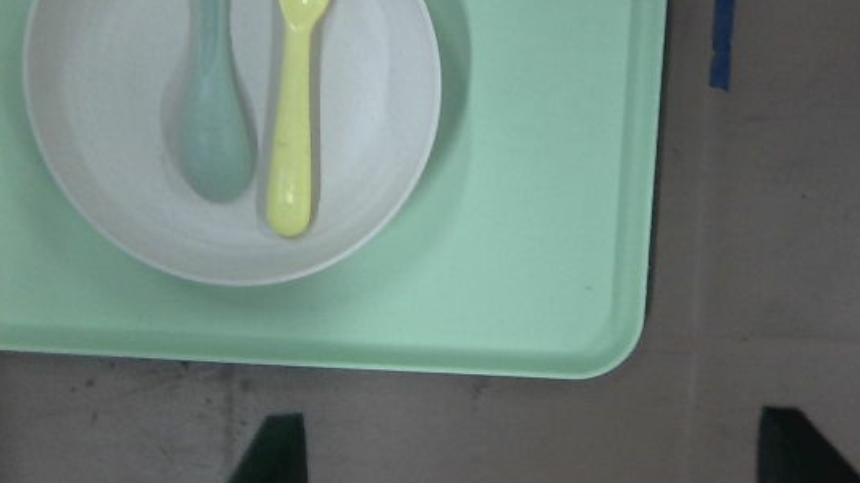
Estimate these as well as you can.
> Should the gripper translate right or left in the image frame to increase separation from the plate at [108, 21]? Return JSON.
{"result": "right"}
> Does a forward move of 30cm leave the gripper's fingertips short of the plate at [108, 21]? Return JSON.
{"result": false}
